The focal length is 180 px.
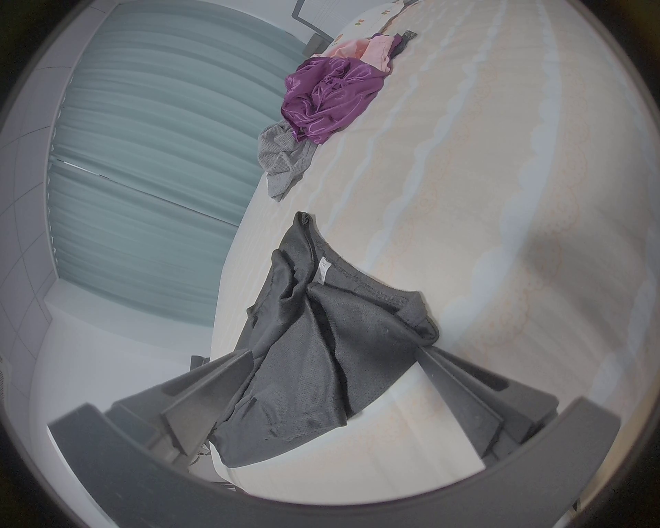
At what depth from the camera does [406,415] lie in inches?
2.89

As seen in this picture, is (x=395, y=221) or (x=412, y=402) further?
(x=395, y=221)

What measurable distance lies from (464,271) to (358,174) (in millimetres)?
142

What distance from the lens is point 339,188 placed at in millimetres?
196

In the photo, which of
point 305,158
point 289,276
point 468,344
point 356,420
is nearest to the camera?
point 468,344

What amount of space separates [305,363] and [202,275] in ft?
6.854

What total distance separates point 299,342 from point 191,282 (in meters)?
2.170

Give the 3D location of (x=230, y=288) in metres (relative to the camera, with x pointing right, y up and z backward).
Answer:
(-0.406, -0.098, -0.671)

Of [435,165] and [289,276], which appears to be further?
[289,276]

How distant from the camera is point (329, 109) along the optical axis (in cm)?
22.1

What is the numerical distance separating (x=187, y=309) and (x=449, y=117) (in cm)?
266.8

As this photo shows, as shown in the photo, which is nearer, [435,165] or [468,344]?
[468,344]

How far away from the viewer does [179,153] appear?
1.013m

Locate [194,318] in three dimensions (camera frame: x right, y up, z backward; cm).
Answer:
(-179.5, -70.7, -197.0)

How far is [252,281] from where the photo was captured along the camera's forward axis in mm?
388

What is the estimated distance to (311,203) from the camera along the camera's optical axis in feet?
0.797

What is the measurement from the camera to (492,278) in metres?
0.065

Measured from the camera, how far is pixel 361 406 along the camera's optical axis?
9.3cm

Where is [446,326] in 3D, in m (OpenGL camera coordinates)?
(0.058, -0.031, -0.077)

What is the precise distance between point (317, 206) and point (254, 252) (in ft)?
0.984

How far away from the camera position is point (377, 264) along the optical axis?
0.412ft

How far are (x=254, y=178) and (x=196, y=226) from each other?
0.713 m

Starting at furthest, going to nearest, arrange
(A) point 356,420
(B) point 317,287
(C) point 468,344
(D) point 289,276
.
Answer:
(D) point 289,276
(B) point 317,287
(A) point 356,420
(C) point 468,344
